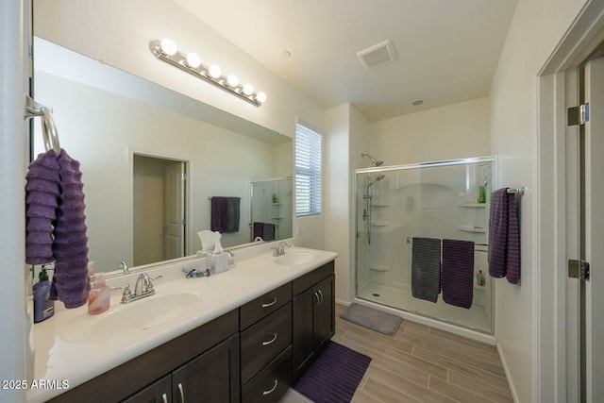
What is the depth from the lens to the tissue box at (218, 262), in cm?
145.2
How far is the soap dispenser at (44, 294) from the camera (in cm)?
83.7
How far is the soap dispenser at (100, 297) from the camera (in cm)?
93.4
